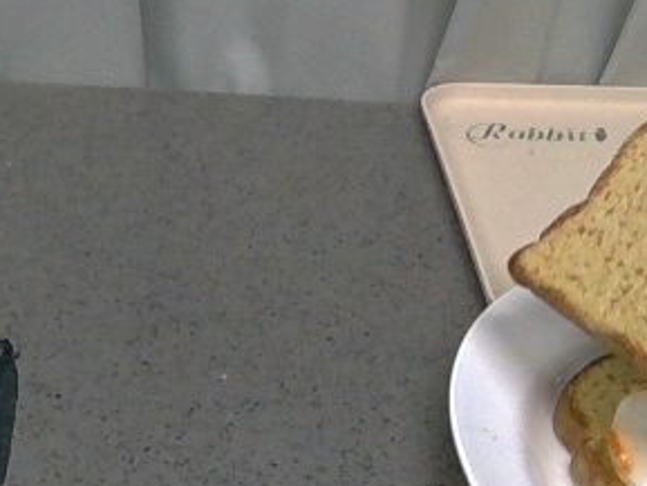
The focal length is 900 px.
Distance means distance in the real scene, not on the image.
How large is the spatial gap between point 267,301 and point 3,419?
0.37 meters

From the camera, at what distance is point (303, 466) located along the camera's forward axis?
0.38m

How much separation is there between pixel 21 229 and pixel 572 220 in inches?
12.07

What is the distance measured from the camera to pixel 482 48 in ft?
2.09

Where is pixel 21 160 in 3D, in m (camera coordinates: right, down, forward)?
(-0.190, -0.052, 0.555)

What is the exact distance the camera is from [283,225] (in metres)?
0.52

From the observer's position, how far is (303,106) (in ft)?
2.10

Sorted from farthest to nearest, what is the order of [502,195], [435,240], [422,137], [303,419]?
[422,137]
[502,195]
[435,240]
[303,419]

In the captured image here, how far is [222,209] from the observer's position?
529mm

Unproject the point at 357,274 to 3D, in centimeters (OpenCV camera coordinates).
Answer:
(1.8, 1.7, 48.9)

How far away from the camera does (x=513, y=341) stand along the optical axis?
40.8cm

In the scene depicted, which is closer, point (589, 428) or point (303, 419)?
point (589, 428)

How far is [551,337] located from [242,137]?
0.27 meters

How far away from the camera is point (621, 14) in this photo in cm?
64.2

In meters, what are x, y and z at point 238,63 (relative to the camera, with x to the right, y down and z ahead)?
(-0.062, -0.129, 0.639)

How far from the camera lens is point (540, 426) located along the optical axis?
390 mm

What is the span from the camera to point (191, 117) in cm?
61.6

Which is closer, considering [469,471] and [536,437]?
[469,471]

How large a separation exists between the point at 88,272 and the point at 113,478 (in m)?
0.14

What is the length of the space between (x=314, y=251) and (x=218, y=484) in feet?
0.55

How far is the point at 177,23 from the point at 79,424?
0.33 m

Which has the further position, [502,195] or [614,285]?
[502,195]

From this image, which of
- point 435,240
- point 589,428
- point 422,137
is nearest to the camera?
point 589,428
